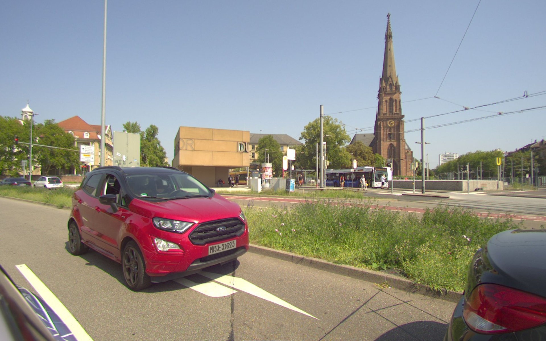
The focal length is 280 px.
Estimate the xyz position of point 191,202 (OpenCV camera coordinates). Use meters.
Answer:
(-1.11, 0.46, 4.05)

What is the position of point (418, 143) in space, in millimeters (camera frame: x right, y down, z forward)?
(14226, -2409, 27007)

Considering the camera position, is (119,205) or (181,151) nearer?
(119,205)

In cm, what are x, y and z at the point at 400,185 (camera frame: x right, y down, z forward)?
(2108, 250, 4546)

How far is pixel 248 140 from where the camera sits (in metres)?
38.3

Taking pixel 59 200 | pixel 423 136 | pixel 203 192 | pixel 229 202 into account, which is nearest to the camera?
pixel 229 202

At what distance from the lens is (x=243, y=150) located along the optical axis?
38050mm

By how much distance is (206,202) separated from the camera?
411 centimetres

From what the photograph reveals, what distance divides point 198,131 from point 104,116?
22000mm

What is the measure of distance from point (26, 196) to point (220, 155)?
21692 millimetres

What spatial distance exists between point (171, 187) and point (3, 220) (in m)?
8.49

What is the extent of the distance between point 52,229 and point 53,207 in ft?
23.7

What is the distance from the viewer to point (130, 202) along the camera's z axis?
3834 millimetres

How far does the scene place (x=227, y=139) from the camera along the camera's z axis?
37.3 m

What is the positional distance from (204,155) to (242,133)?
5.95m

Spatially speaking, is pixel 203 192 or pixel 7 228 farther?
pixel 7 228

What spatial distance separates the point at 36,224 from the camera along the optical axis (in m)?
8.78

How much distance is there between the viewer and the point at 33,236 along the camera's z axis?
700 centimetres

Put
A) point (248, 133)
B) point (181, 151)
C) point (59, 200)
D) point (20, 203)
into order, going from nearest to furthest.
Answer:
point (59, 200)
point (20, 203)
point (181, 151)
point (248, 133)

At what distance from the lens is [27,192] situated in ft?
64.7

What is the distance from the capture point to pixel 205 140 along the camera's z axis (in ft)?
119

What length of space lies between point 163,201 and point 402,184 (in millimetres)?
47061

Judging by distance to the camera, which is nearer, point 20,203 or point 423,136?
point 20,203
